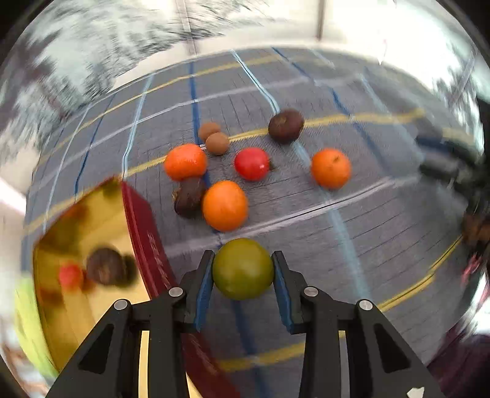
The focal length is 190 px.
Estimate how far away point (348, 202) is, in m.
0.17
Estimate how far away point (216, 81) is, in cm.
27.5
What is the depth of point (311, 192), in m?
0.17
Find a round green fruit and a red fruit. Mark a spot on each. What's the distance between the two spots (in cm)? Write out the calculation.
Round green fruit: pixel (242, 265), depth ≈ 9.6 cm
Red fruit: pixel (250, 160), depth ≈ 16.2 cm
Difference across the image ≈ 7.2 cm
Depth difference = 16.2 - 9.6 = 6.6 cm
Straight-line distance = sqrt(difference across the image^2 + depth difference^2) = sqrt(7.2^2 + 6.6^2) = 9.8 cm
